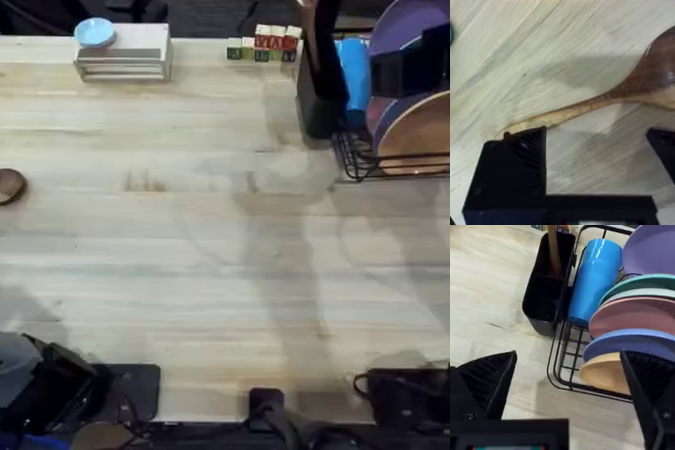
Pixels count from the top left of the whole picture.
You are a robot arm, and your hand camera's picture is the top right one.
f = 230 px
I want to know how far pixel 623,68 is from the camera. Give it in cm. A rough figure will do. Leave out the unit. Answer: 21
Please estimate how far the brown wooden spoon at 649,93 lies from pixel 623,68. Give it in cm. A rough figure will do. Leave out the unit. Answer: 3
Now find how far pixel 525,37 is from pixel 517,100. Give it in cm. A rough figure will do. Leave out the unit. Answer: 7
